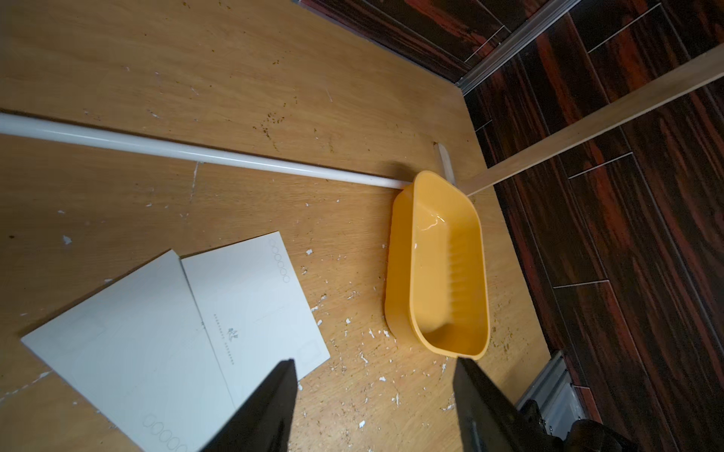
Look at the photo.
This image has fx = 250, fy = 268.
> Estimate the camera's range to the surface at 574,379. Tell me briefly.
The surface at 574,379 sits about 23.7 in away.
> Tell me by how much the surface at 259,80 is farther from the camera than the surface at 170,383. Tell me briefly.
Something like 5.1 in.
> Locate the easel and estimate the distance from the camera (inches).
There isn't an easel in this view.
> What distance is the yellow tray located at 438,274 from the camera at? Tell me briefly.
It's about 16.8 in away.
